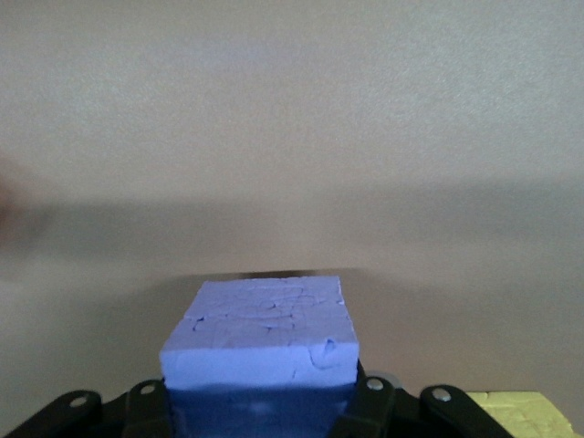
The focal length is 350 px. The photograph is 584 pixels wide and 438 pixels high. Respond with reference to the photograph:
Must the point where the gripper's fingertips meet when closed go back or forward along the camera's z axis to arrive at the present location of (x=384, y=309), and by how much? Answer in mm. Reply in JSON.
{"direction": "forward", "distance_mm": 31}

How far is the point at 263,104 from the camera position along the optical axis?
0.175 m

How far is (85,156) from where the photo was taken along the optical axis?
0.593 feet

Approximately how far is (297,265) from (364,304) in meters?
0.043

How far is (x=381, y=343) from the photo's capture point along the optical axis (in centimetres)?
19.8

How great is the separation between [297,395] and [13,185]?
0.592 ft

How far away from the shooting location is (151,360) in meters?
0.203

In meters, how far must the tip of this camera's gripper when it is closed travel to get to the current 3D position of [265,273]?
0.042

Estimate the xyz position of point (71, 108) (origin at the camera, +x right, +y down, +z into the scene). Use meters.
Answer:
(-0.112, -0.057, 0.176)

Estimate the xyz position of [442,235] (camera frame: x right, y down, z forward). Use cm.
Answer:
(7.8, 0.8, 18.6)

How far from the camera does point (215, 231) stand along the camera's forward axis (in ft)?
0.613

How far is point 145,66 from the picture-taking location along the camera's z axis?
0.172 metres

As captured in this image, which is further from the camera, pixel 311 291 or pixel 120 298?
pixel 120 298

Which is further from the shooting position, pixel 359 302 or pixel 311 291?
pixel 359 302

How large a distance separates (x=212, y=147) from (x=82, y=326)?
127 mm

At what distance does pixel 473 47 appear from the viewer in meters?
0.168

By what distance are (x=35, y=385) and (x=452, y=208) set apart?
25.8cm

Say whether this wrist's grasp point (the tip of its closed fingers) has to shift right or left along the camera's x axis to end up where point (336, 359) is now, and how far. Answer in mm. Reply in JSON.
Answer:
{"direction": "right", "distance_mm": 24}

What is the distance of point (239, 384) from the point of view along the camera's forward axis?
4.47 inches

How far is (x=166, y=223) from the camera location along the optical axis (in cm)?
18.6

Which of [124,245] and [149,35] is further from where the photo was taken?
[124,245]

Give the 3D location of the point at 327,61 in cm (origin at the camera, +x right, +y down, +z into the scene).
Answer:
(1.6, -7.7, 17.1)

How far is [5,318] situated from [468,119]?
0.273 meters

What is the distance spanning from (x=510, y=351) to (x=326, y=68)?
185 mm

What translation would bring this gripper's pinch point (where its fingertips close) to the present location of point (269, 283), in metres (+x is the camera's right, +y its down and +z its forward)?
(-0.001, -0.031, 0.000)
